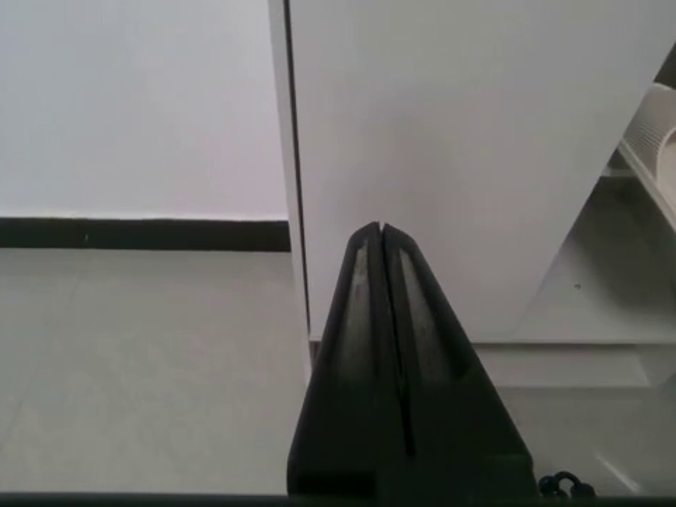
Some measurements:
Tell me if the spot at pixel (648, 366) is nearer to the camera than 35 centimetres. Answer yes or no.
No
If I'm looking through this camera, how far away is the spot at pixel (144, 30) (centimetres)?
Its depth is about 50.5 centimetres.
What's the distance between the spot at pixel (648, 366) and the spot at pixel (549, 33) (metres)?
It comes to 0.547 metres.
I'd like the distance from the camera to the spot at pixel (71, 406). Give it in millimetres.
I'd estimate 588 millimetres.
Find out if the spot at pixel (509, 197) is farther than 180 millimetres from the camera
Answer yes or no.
Yes
